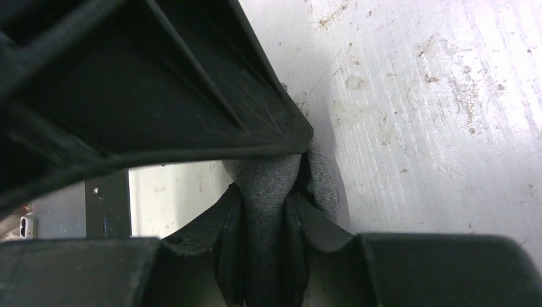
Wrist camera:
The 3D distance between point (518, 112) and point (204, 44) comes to 11cm.
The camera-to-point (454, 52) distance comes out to 11cm.
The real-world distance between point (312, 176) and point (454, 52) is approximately 8cm.
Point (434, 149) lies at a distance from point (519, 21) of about 5cm.
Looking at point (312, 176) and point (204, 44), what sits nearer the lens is point (204, 44).
